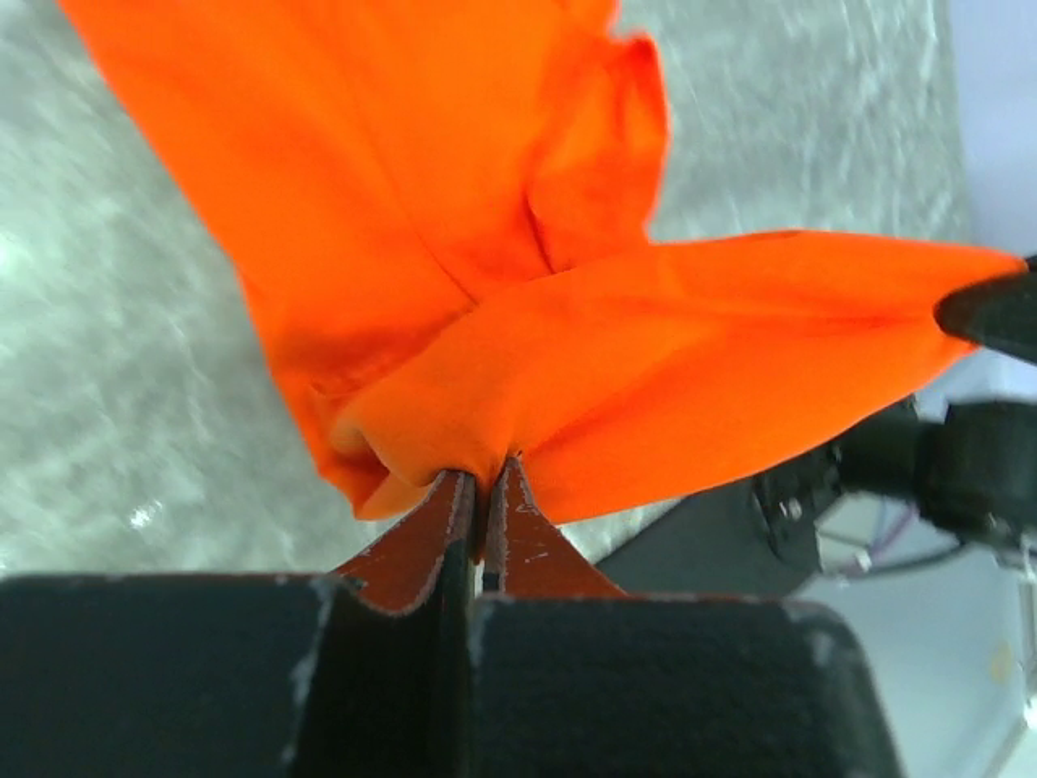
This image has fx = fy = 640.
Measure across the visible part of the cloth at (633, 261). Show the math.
Physical size ≈ 25.8 cm
Opposite edges: (234, 261), (1021, 261)
Size in pixels = 1021 - 234 = 787 px
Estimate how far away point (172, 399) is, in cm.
23.5
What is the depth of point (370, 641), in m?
0.04
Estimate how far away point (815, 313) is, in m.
0.19
